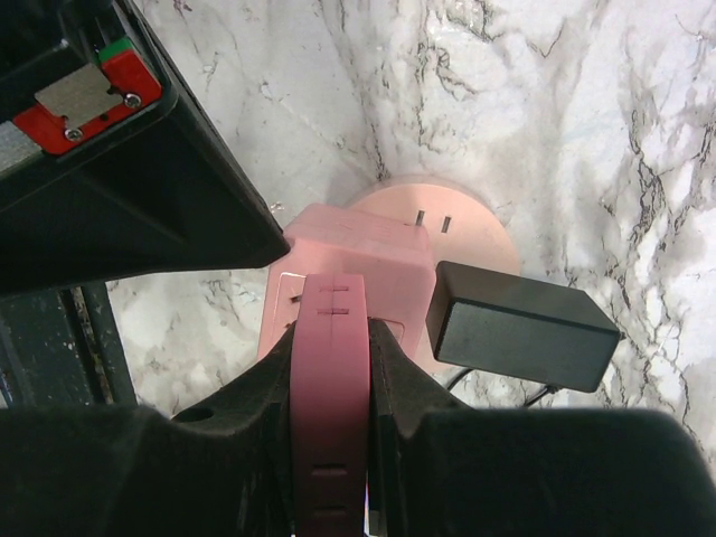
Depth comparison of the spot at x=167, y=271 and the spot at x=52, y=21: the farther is the spot at x=167, y=271.
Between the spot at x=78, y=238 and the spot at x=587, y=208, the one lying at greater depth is the spot at x=587, y=208.
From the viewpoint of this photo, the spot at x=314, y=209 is 191 mm away.
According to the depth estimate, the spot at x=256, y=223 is 131 mm from the camera.
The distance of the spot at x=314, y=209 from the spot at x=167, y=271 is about 78 mm.
